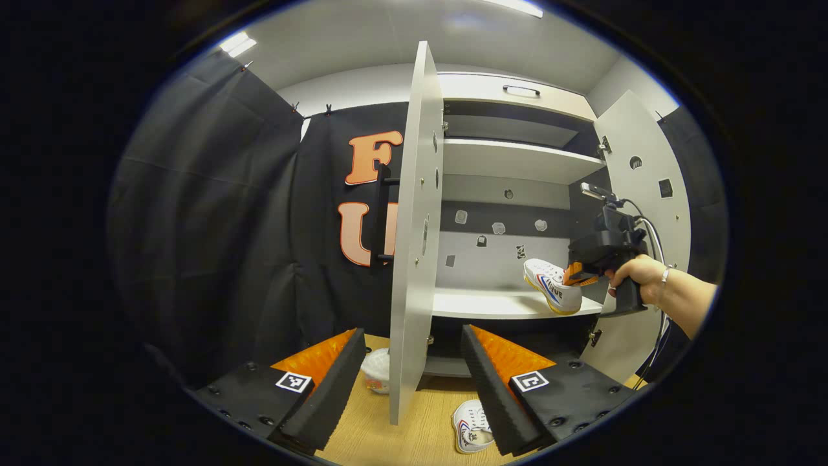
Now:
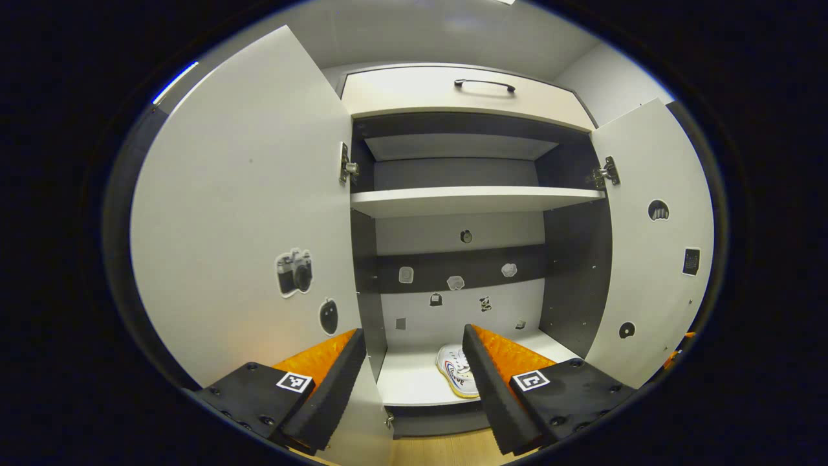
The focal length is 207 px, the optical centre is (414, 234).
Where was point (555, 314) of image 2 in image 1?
hidden
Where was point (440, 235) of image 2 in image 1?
[490, 191]
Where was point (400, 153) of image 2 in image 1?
[465, 131]
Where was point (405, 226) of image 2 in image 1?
[465, 181]
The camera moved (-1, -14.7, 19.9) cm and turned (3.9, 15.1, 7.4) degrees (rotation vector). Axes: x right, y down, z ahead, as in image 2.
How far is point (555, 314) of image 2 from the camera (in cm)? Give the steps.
In image 1: hidden, so can't triangulate
Estimated depth ≈ 46.2 cm
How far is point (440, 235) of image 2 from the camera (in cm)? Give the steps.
In image 1: (490, 191)
Lens distortion: too large to triangulate
Estimated depth ≈ 53.3 cm
